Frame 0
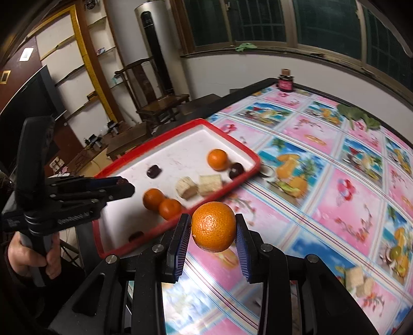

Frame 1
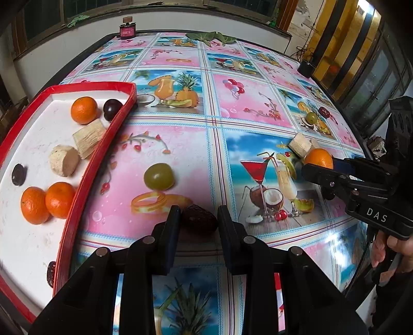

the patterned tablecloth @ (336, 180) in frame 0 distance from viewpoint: 0.218m
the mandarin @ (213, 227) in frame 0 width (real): 0.031m
